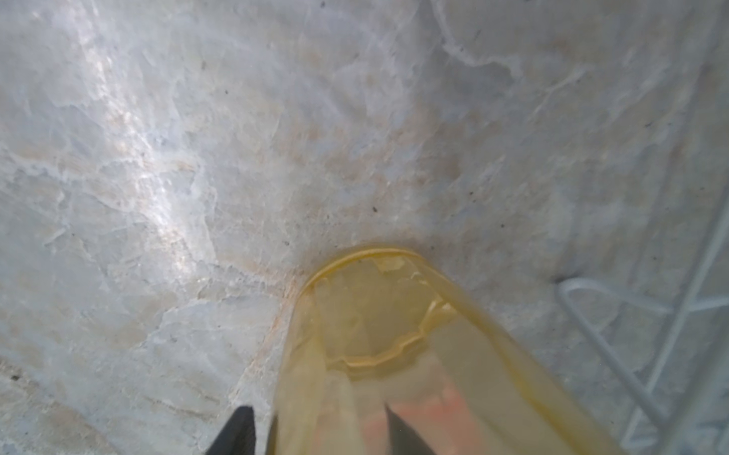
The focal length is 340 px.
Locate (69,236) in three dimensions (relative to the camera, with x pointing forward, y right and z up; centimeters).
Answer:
(9.5, -9.4, -0.2)

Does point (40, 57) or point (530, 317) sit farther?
point (530, 317)

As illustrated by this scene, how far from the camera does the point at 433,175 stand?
11.5cm

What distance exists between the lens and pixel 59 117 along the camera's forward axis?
0.082 m

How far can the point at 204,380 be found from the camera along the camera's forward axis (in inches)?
5.25

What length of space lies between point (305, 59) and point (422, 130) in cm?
4.0

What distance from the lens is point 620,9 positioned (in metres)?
0.105

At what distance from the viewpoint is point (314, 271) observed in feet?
0.398

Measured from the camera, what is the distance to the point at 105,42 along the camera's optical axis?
0.078 m

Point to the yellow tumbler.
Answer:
[385,339]

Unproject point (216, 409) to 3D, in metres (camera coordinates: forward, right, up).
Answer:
(0.142, -0.067, -0.076)

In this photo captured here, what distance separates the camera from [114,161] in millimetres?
90

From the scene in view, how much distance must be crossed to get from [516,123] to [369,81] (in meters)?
0.049

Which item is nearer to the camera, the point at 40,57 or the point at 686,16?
the point at 40,57

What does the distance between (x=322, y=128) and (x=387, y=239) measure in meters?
0.044

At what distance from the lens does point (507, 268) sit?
5.48 inches

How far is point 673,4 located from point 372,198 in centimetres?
9.7
